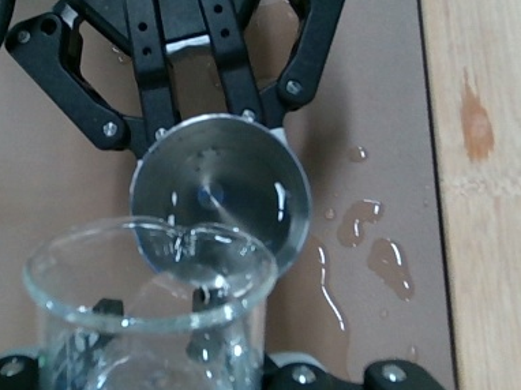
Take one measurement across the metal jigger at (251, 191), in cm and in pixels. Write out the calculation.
Actual size ~ 4.9 cm
Edges: (149, 150), (310, 215)
Size in pixels = sqrt((310 - 149)**2 + (215 - 150)**2) = 174 px
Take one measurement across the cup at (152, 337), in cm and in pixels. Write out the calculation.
Actual size ~ 4.6 cm
Edges: (40, 337), (263, 337)
Size in pixels = 263 - 40 = 223 px
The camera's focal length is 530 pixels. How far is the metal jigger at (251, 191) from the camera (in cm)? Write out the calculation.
Depth = focal length * actual size / size in pixels = 530 * 4.9 / 174 = 14.9 cm
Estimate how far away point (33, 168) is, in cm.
34.7
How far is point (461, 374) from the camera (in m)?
0.200
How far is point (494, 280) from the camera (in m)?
0.206
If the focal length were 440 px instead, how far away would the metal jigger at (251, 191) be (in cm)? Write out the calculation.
Depth = focal length * actual size / size in pixels = 440 * 4.9 / 174 = 12.4 cm
